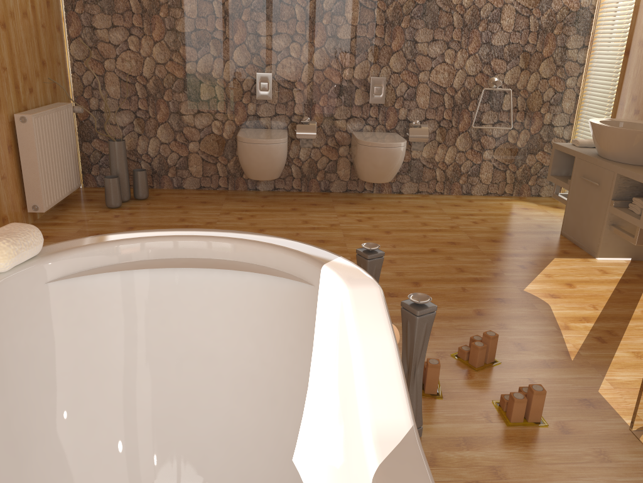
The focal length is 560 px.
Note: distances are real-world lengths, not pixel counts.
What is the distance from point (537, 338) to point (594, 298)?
2.08ft

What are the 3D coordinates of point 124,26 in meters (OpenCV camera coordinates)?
(-1.44, -1.57, 4.07)

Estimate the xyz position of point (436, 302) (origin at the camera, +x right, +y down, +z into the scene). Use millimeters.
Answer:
(556, 297, 2702)

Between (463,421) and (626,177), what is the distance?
6.84 ft

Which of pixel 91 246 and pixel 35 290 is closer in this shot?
pixel 35 290

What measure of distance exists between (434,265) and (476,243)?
1.76 ft

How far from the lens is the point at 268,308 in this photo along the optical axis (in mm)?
1389

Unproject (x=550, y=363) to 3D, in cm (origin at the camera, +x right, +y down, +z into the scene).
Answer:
(91, 48, 222)

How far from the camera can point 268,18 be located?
4119 millimetres

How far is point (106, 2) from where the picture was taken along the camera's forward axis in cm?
401

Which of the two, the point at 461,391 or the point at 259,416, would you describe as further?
the point at 461,391

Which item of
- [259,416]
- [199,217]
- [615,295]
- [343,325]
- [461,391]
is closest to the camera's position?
[343,325]

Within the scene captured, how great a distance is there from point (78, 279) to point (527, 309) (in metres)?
2.09

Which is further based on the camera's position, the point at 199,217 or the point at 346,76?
the point at 346,76

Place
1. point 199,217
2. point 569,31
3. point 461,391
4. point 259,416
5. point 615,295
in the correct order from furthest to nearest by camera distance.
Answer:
1. point 569,31
2. point 199,217
3. point 615,295
4. point 461,391
5. point 259,416

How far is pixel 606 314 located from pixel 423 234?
1.30 meters

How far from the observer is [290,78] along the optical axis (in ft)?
14.0

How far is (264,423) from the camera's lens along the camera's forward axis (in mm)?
1409

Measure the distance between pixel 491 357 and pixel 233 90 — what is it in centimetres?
296

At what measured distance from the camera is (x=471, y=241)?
359 centimetres

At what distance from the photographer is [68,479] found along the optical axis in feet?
4.23

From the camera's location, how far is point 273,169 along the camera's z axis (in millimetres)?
4096

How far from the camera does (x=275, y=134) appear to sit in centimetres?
412
